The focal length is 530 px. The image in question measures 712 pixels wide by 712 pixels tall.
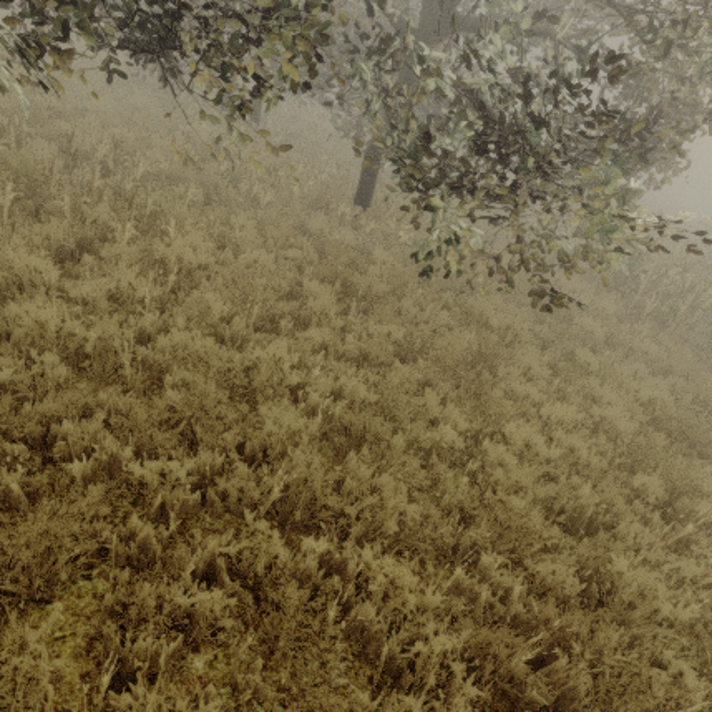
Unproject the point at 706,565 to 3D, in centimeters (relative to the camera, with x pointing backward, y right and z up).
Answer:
(-550, 365, -221)

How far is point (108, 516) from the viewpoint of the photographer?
3.72 metres

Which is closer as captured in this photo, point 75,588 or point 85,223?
point 75,588

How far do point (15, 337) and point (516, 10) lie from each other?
631 centimetres

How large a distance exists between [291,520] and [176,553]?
3.43 feet

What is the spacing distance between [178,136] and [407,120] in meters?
6.77

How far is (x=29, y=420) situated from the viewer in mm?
4050

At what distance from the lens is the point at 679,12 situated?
6.96 meters

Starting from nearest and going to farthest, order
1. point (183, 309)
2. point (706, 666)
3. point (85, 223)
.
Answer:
1. point (706, 666)
2. point (183, 309)
3. point (85, 223)

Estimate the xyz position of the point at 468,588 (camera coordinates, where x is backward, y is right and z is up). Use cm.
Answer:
(-414, 91, -189)

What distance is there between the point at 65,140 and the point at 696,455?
11.0m

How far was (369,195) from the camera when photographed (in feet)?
41.3

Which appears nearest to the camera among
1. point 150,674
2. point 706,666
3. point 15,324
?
point 150,674

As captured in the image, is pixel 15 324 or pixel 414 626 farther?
pixel 15 324

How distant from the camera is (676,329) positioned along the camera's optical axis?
12.8 metres

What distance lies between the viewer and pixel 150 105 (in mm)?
14720

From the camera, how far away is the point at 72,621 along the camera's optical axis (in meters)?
2.98

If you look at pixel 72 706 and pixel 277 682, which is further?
pixel 277 682

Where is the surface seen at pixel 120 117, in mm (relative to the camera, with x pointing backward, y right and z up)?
(-13351, -5715, 5667)

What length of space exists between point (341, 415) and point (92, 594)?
2705 millimetres

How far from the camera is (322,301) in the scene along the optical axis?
7.02 m

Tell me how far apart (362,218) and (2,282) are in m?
7.25

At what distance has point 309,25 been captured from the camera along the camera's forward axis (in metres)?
5.49
